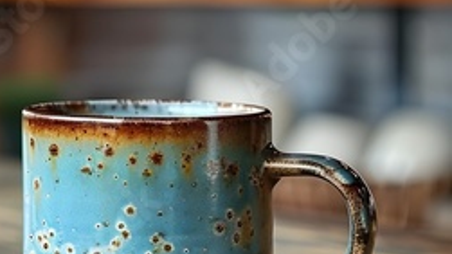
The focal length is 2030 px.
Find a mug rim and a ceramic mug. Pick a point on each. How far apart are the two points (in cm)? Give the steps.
Mug rim: pixel (137, 105), depth ≈ 74.7 cm
Ceramic mug: pixel (164, 242), depth ≈ 68.2 cm
Difference across the image ≈ 4.7 cm
Depth difference = 74.7 - 68.2 = 6.5 cm
Straight-line distance = √(difference across the image² + depth difference²) = √(4.7² + 6.5²) = 8.0 cm
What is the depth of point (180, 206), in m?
0.683
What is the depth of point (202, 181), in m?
0.684
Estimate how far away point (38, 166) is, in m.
0.698
